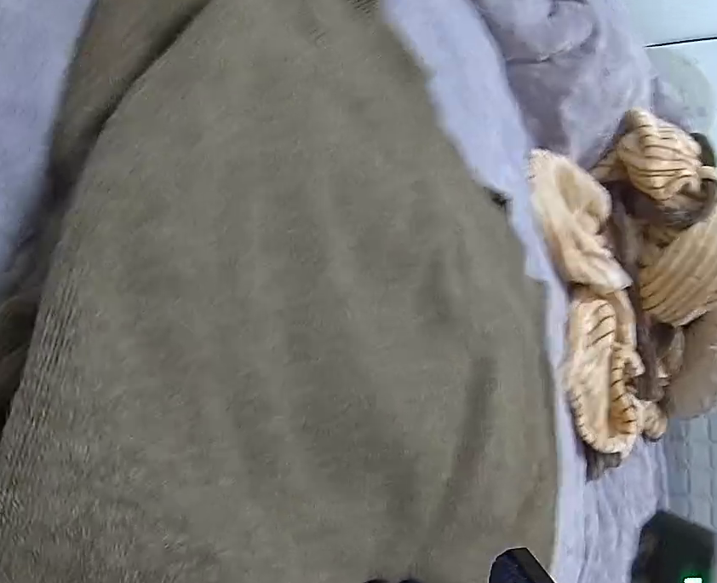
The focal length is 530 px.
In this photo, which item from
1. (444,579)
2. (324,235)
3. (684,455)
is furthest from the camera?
(684,455)

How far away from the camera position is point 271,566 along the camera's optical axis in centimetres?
13.9

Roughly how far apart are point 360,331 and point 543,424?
0.898 ft

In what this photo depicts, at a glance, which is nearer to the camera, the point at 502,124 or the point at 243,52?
the point at 243,52

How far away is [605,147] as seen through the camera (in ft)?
2.377

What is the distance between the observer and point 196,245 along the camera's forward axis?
132 mm

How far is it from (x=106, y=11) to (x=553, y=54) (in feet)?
2.121

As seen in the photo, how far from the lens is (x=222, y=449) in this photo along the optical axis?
131 mm

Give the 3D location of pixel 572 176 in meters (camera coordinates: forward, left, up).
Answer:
(0.685, -0.300, 0.170)

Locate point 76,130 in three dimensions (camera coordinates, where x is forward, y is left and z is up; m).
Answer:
(0.113, 0.067, 0.043)

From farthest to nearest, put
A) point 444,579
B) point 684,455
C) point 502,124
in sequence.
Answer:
1. point 684,455
2. point 502,124
3. point 444,579

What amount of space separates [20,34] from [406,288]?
0.182 metres

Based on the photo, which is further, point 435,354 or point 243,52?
point 435,354

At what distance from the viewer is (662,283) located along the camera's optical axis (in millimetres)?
716

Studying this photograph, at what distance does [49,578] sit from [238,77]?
147mm

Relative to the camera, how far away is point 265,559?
0.448 feet

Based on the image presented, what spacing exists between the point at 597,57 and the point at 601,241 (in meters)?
0.270

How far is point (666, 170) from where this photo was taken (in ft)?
2.226

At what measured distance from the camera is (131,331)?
0.357 ft

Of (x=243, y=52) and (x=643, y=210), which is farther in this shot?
(x=643, y=210)

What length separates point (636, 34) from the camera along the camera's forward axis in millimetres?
736

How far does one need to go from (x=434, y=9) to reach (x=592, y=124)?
415 millimetres

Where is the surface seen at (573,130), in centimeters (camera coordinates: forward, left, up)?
(68.0, -30.5, 23.5)
